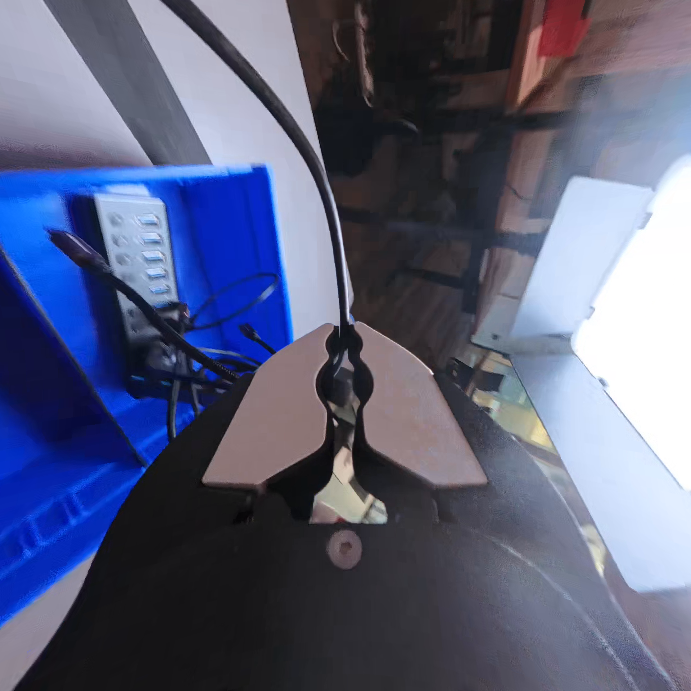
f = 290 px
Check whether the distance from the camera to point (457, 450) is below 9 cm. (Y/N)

Y

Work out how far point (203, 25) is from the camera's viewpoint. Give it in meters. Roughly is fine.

about 0.07 m

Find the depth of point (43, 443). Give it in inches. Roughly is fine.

about 9 in

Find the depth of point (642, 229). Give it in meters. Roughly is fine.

about 0.27 m

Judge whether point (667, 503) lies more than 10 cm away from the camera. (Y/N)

Y

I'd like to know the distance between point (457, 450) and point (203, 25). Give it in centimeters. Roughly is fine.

about 11 cm

